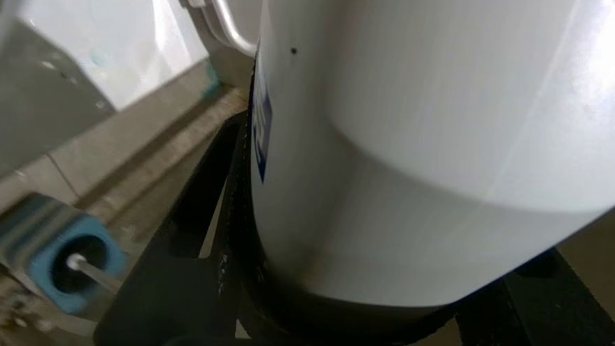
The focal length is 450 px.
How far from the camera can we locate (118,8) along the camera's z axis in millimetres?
301

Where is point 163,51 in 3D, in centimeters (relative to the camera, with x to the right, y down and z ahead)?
(-11.1, -9.5, 34.1)

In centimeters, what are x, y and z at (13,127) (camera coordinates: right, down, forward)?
(-18.9, -3.0, 28.3)

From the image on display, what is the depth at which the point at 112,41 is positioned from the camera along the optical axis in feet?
1.00

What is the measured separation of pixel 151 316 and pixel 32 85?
0.27 m

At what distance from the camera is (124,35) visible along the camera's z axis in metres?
0.31

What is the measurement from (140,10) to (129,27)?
0.050ft

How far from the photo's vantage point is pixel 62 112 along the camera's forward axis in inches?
11.49

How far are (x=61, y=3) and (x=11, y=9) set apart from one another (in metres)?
0.03

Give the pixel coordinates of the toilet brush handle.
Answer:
(92, 272)

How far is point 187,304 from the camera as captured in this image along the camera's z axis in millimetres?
76

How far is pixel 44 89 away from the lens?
284 mm

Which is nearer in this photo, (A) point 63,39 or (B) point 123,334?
(B) point 123,334

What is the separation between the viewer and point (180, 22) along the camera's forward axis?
344 millimetres

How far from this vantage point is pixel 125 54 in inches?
12.41

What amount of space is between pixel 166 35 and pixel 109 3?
0.05 metres

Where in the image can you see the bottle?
(448, 78)
